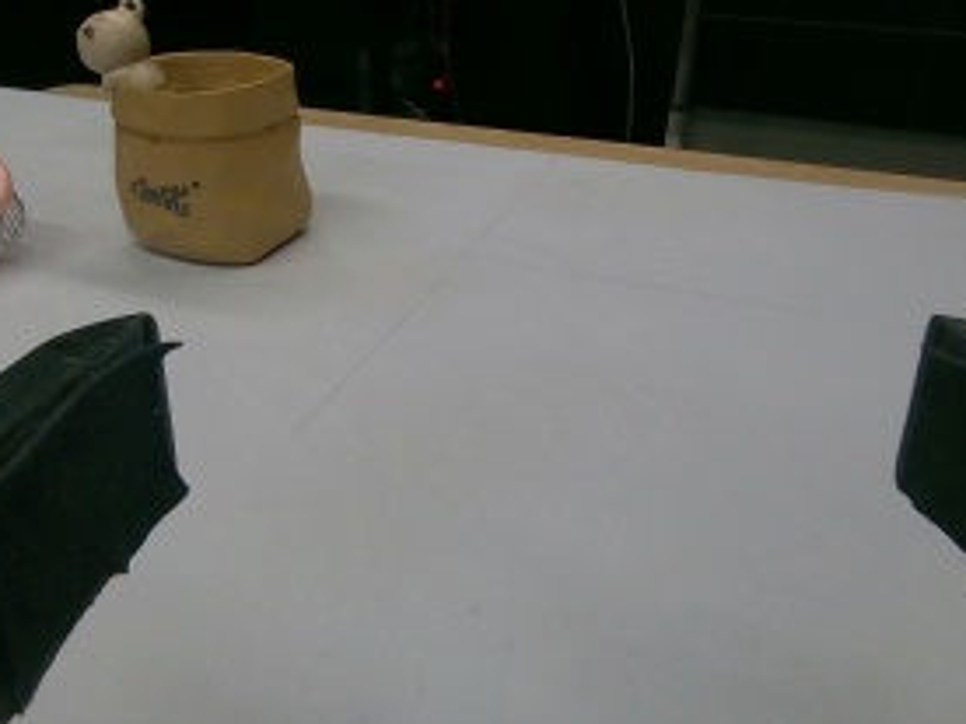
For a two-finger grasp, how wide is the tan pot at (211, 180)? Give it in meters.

approximately 0.077 meters

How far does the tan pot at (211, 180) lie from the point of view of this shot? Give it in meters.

approximately 0.311 meters

